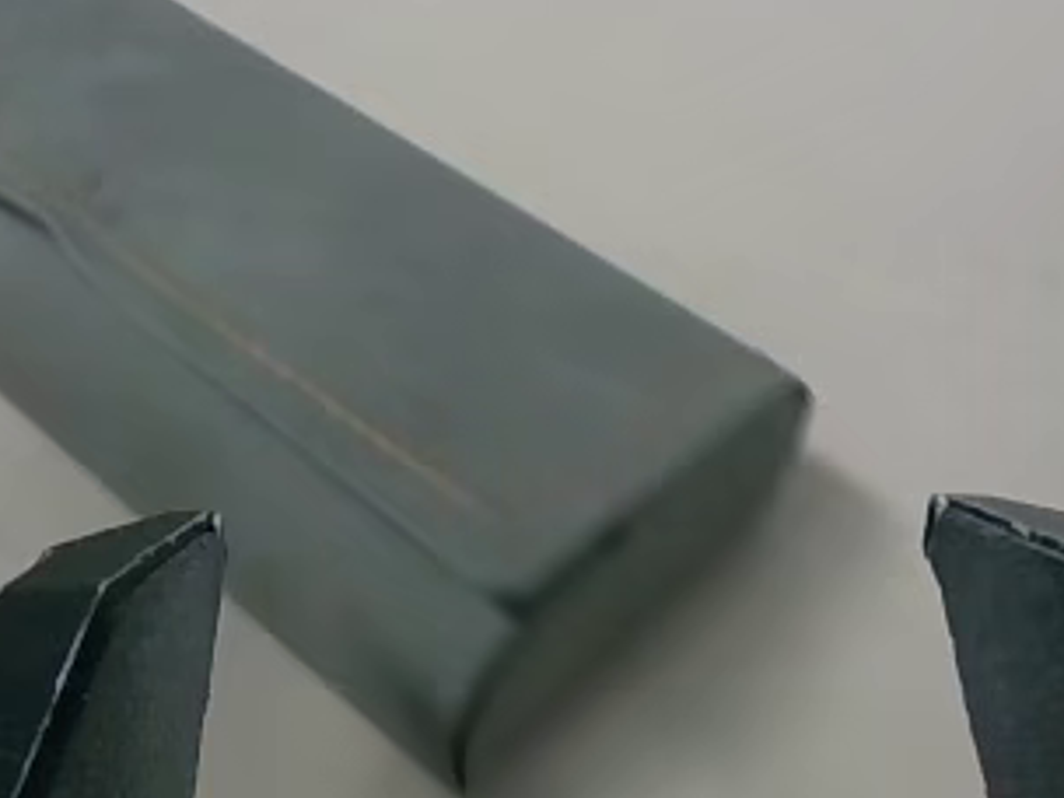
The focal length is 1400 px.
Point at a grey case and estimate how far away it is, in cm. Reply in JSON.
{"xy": [463, 446], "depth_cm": 13.7}
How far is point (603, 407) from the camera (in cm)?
14.0
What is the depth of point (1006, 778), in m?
0.090
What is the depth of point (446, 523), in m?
0.131
